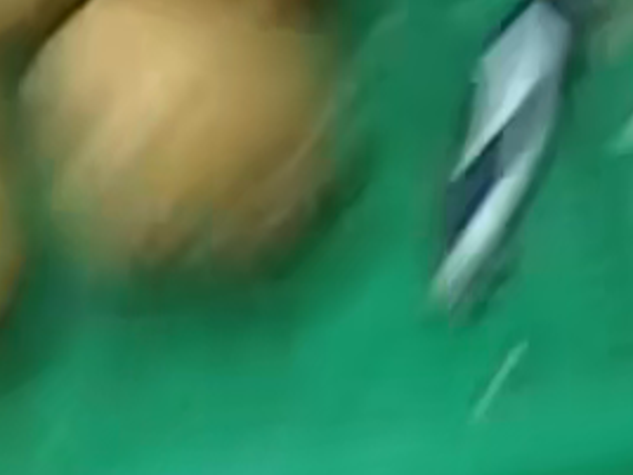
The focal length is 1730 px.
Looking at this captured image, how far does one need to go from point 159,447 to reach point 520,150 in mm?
143

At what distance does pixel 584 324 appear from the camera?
1.621 feet

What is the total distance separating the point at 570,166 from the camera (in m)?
0.534

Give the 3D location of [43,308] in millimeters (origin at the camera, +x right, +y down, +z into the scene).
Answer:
(-78, 20, 512)

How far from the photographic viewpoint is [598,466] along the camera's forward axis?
48.6 cm

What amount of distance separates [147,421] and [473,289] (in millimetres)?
101

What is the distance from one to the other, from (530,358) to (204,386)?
0.303 ft

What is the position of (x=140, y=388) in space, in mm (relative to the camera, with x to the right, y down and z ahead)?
(-48, 42, 496)

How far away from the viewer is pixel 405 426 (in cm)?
48.9

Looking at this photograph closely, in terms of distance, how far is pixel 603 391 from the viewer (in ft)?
1.591

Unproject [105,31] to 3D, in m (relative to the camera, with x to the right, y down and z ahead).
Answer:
(-0.058, -0.057, 0.486)

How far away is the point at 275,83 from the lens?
0.494m

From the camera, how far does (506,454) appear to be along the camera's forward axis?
0.487 metres

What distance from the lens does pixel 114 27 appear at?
19.11 inches

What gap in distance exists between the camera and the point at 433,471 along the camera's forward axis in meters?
0.486
